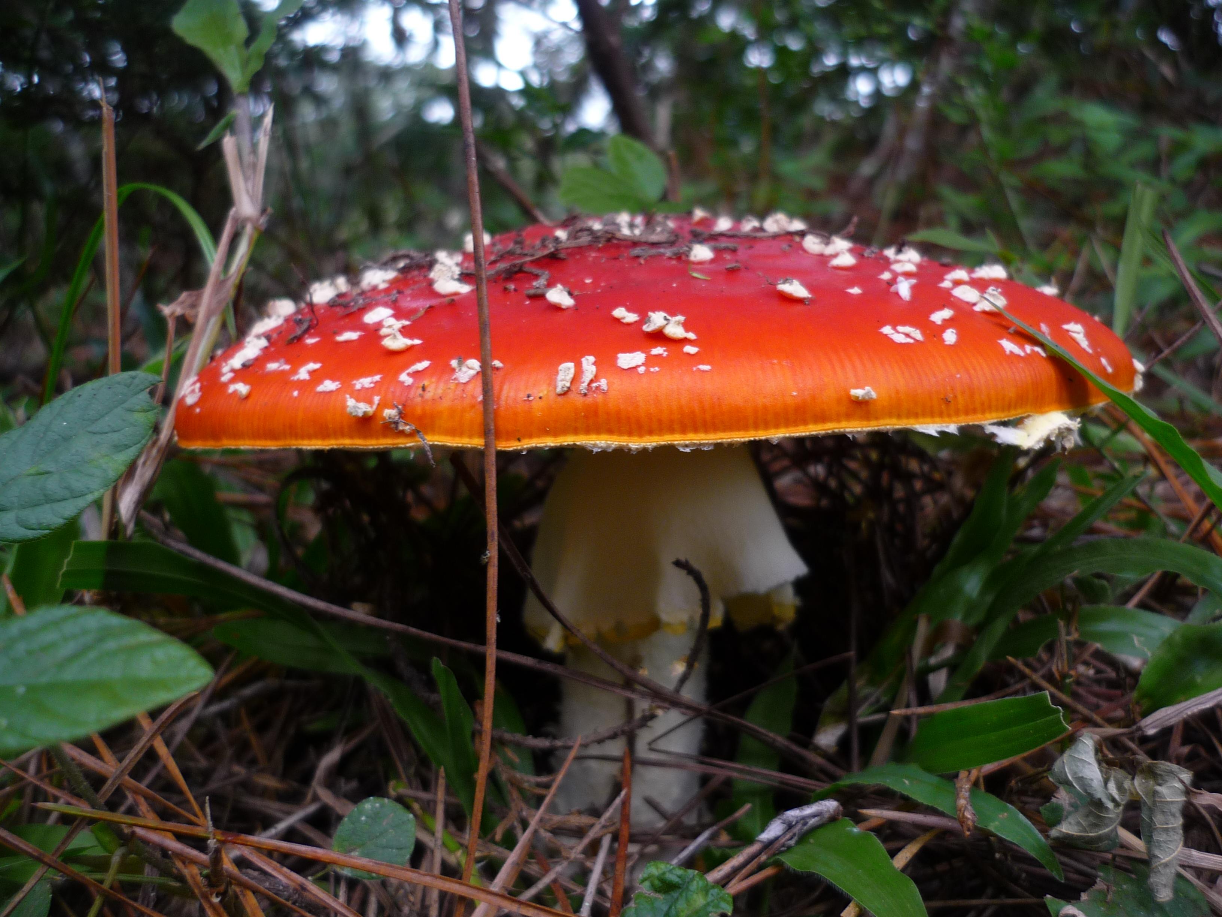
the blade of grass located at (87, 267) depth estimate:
17.2 cm.
